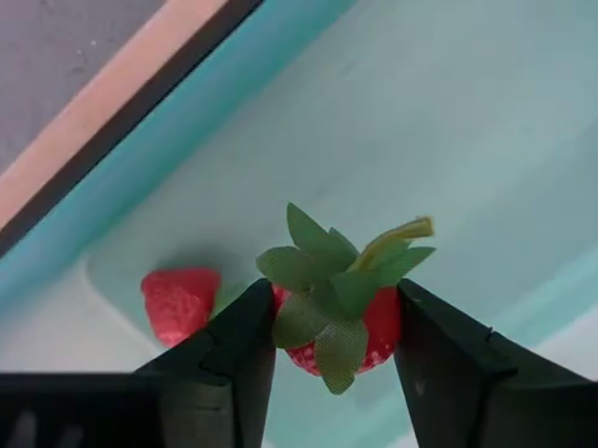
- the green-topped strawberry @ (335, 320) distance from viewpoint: 8.9 centimeters
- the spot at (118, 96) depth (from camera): 14.4 centimeters
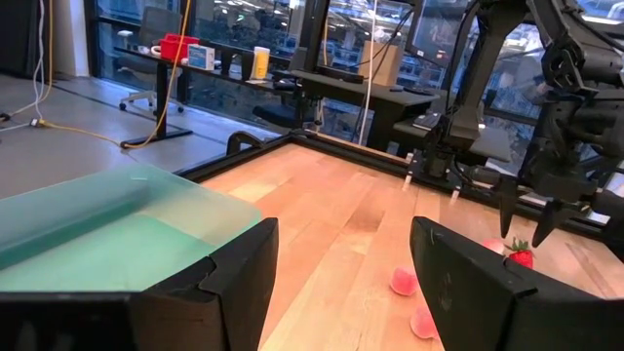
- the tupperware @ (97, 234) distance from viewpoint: 34.8 centimeters
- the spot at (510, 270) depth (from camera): 6.9 centimeters
